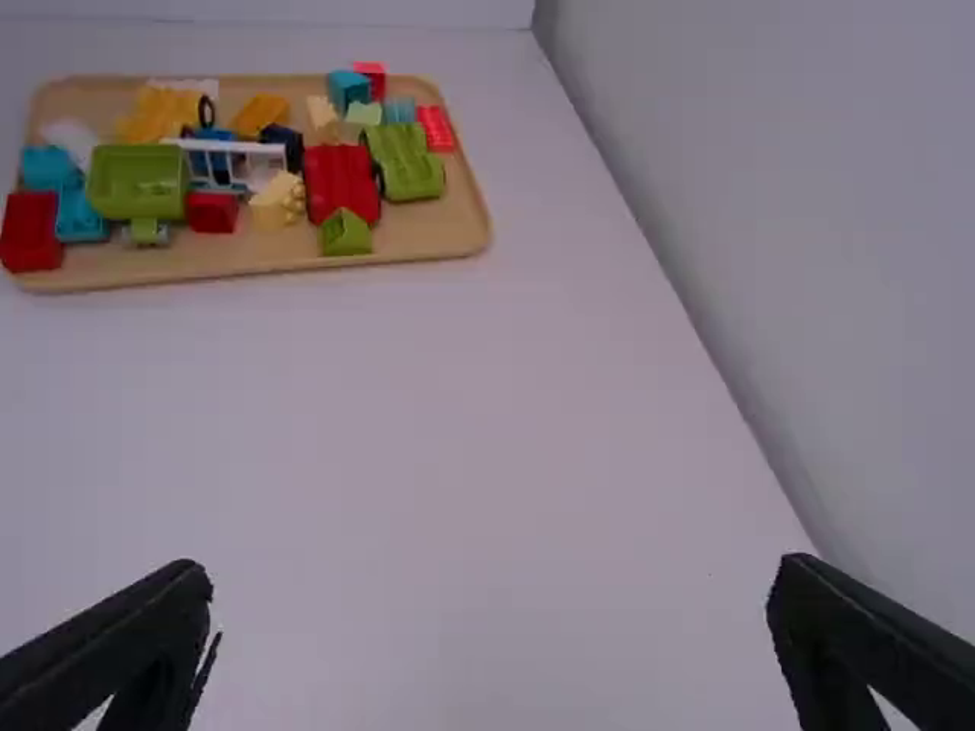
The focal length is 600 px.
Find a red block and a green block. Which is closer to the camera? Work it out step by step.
Red block: at (28, 244), depth: about 43.0 cm
Green block: at (343, 232), depth: about 48.1 cm
Depths: 43.0 < 48.1
Answer: red block
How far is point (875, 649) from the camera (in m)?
0.070
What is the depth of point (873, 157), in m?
0.371
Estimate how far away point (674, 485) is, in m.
0.433
